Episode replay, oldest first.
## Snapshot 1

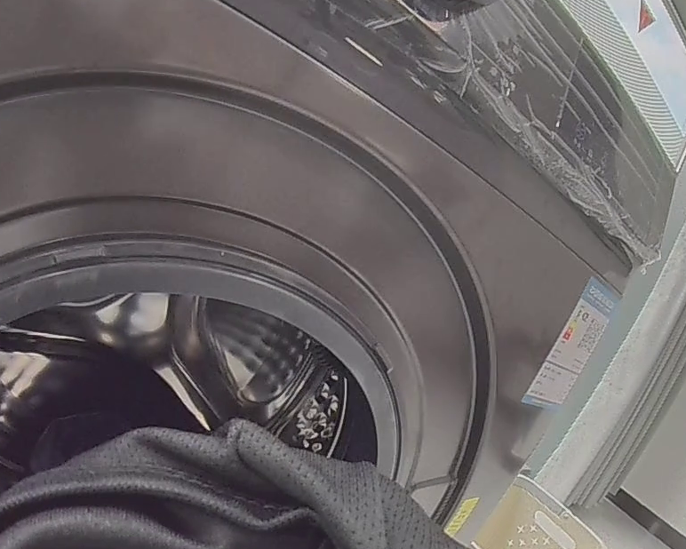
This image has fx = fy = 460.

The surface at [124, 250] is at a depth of 182 mm.
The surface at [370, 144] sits 208 mm from the camera.
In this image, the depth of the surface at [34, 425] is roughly 448 mm.
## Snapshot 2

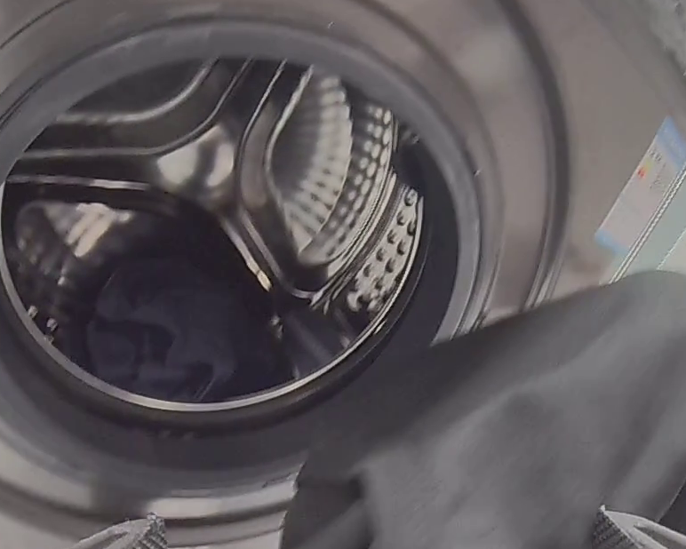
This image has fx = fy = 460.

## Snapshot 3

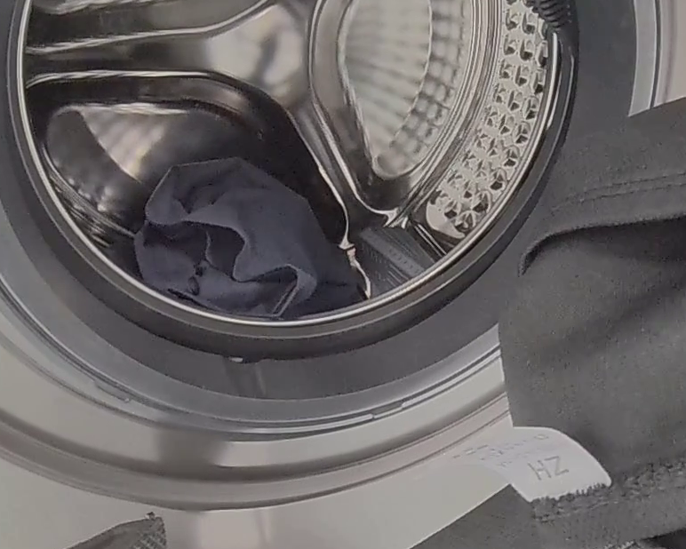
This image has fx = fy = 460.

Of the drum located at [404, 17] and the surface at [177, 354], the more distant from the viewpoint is the drum located at [404, 17].
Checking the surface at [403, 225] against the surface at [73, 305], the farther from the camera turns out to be the surface at [403, 225].
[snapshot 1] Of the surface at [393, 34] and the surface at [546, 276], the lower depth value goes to the surface at [393, 34].
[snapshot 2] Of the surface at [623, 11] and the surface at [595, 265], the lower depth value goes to the surface at [623, 11].
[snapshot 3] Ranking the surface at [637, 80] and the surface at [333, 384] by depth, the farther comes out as the surface at [333, 384].
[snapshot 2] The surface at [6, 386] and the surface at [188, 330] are 211 mm apart.
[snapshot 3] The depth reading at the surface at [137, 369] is 205 mm.
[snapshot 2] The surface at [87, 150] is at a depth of 436 mm.
